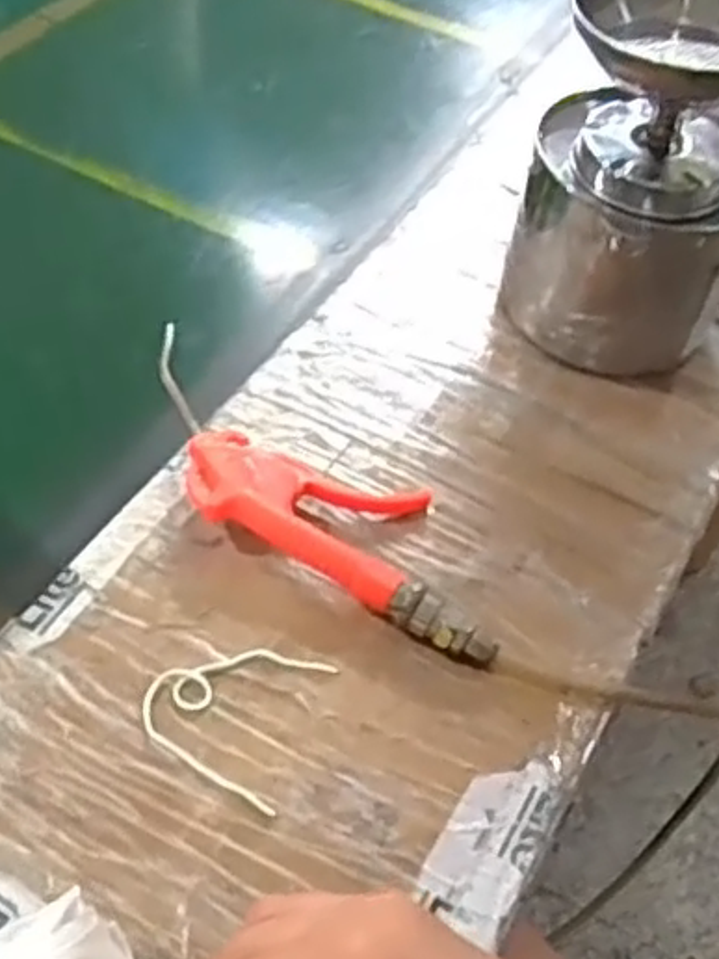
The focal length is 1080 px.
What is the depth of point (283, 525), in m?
0.551
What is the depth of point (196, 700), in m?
0.492
